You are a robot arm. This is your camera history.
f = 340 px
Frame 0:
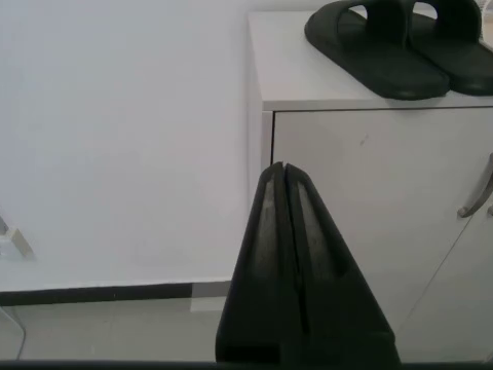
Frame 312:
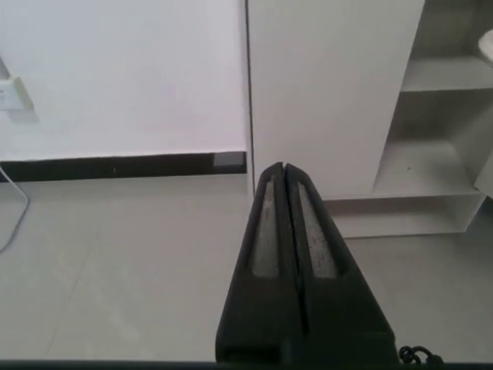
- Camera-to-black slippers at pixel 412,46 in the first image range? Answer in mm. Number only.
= 327
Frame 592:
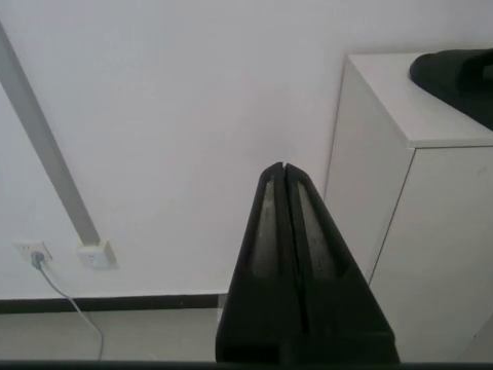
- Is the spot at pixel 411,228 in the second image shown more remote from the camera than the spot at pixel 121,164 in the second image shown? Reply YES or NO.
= NO.
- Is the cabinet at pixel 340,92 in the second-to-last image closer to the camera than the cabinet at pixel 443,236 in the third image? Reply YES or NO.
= NO.
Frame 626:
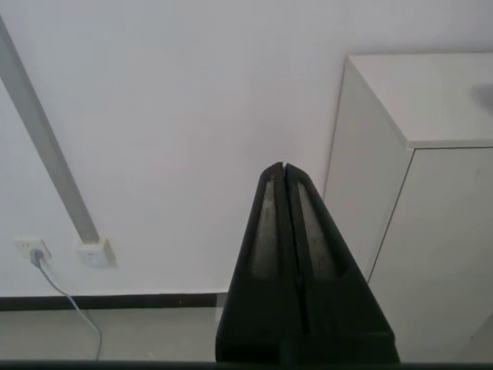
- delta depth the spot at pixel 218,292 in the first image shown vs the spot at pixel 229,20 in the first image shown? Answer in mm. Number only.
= 435
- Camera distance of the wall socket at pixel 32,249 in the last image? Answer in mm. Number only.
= 825
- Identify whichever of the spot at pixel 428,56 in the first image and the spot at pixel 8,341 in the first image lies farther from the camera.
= spot at pixel 8,341 in the first image
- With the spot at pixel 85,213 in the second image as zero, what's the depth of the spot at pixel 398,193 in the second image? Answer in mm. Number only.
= -162
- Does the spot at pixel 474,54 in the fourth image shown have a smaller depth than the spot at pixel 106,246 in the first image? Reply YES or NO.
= YES.
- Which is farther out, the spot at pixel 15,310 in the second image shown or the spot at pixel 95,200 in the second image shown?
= spot at pixel 95,200 in the second image shown
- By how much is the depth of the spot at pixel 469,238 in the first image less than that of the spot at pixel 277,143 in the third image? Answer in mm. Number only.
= 245
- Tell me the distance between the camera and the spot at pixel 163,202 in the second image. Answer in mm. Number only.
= 875
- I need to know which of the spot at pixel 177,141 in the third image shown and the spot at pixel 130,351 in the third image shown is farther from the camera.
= spot at pixel 130,351 in the third image shown
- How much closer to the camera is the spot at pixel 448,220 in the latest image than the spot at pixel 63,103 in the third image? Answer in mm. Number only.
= 192
